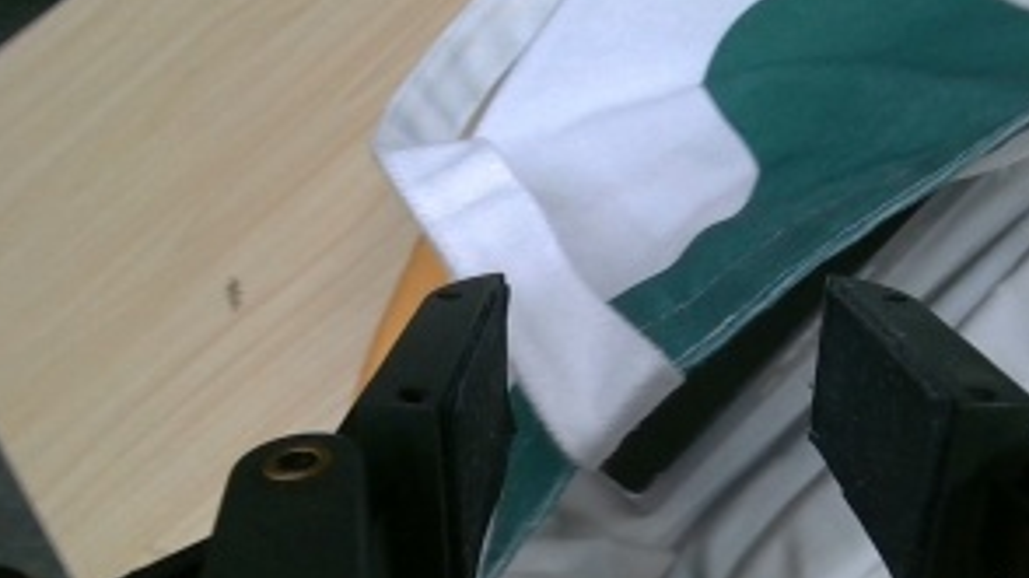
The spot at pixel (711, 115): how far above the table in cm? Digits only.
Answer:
7.8
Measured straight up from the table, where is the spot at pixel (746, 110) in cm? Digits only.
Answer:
7.9
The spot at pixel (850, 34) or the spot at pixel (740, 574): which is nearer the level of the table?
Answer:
spot at pixel (740, 574)
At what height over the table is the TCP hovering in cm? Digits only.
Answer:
15.6
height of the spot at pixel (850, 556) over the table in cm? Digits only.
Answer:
3.6
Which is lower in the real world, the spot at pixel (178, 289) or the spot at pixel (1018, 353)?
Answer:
spot at pixel (178, 289)
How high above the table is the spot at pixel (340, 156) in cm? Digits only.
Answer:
0.0
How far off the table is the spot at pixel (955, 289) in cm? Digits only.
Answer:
2.1
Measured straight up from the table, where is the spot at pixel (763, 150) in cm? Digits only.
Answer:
8.1
